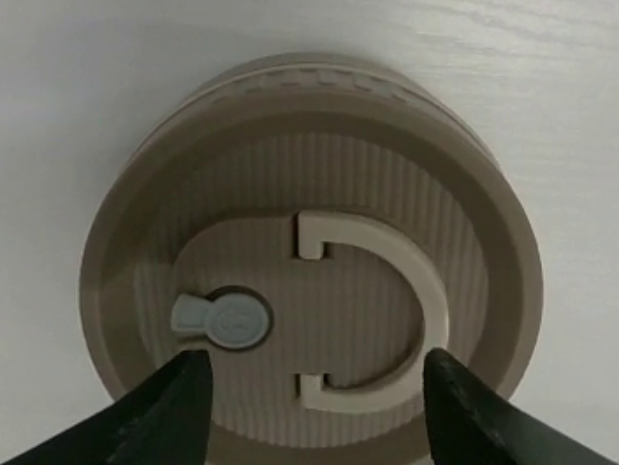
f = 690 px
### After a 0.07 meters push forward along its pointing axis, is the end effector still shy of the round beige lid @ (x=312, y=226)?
No.

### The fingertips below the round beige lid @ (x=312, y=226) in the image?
Yes.

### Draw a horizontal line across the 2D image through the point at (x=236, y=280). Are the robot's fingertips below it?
Yes.

